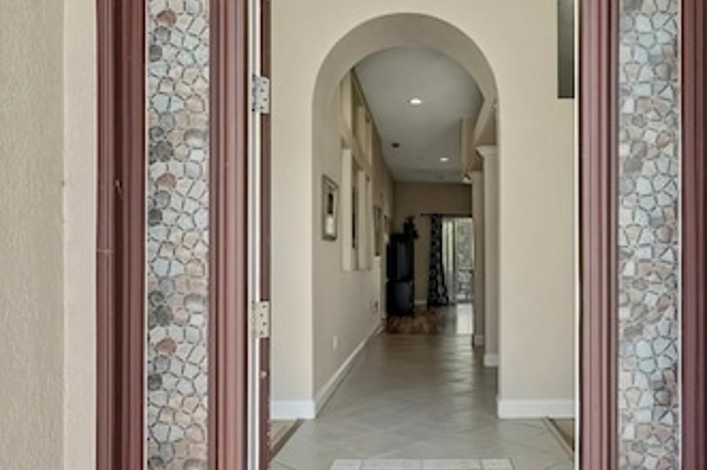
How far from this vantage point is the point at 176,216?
65.4 inches

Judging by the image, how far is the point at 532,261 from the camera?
13.9ft

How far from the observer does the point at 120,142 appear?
64.3 inches

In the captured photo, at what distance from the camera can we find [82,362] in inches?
59.4

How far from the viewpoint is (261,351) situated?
170cm

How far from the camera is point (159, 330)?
1.65 m

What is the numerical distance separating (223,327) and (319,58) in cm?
314

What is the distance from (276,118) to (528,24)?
1835 millimetres

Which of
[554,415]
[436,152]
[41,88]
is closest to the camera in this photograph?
[41,88]

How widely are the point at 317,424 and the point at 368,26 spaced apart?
272cm

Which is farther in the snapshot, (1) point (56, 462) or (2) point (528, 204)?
(2) point (528, 204)

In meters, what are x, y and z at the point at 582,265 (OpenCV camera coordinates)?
(0.58, 0.08, 1.52)

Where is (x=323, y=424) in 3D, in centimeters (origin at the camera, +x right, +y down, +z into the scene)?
(-18, 127, 422)

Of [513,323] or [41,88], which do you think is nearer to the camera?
[41,88]

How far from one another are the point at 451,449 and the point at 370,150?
590 cm

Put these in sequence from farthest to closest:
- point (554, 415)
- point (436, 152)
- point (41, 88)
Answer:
point (436, 152) → point (554, 415) → point (41, 88)

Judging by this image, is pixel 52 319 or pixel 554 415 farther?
pixel 554 415

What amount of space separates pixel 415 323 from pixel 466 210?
414cm

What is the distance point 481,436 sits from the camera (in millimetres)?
3793

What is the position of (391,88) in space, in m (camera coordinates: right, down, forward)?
(0.49, -1.72, 7.49)

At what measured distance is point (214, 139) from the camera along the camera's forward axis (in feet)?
5.36

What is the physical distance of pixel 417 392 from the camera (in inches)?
205

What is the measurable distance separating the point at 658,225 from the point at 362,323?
6391mm
